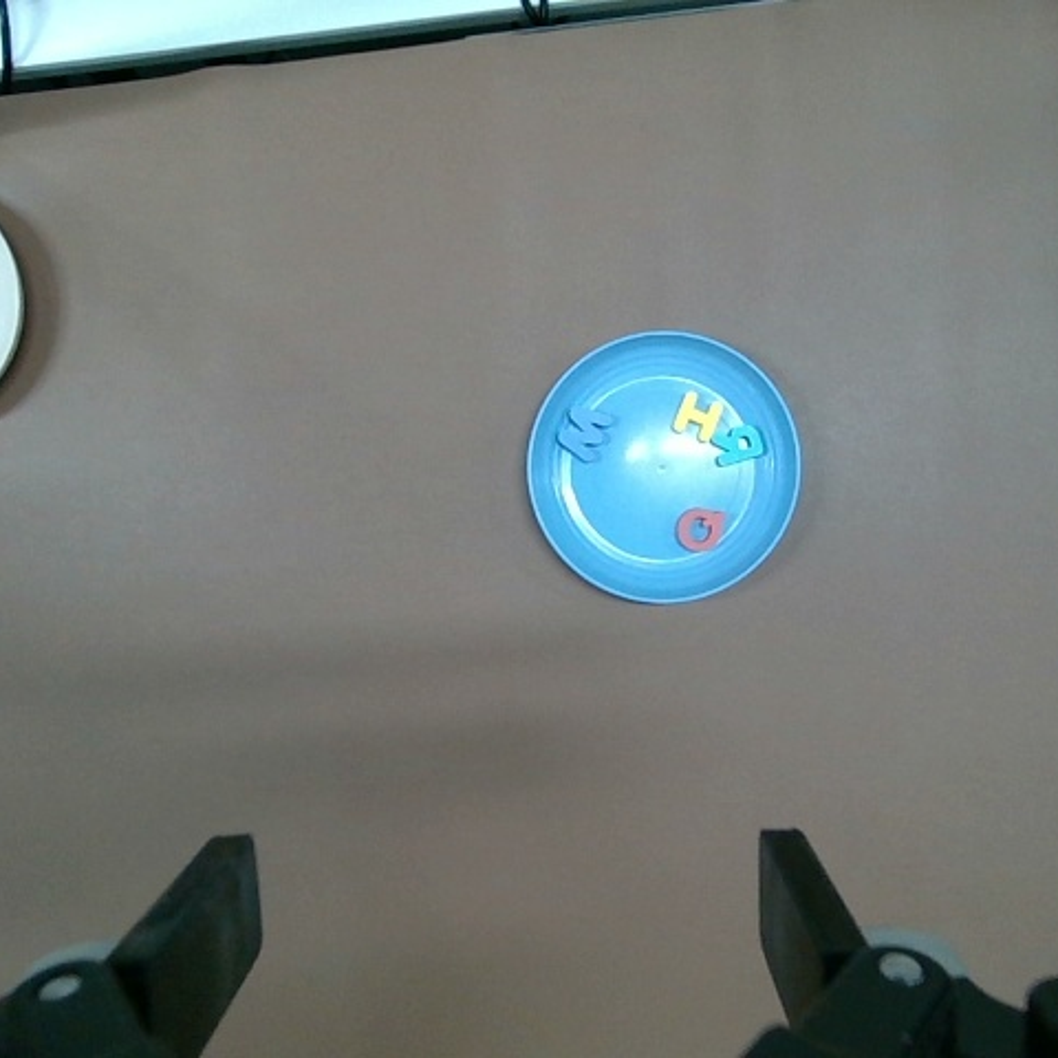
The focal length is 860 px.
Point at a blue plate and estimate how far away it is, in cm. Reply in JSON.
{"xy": [662, 446], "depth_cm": 64.0}
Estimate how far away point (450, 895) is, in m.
0.666
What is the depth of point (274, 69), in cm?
66.5
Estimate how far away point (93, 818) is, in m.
0.692
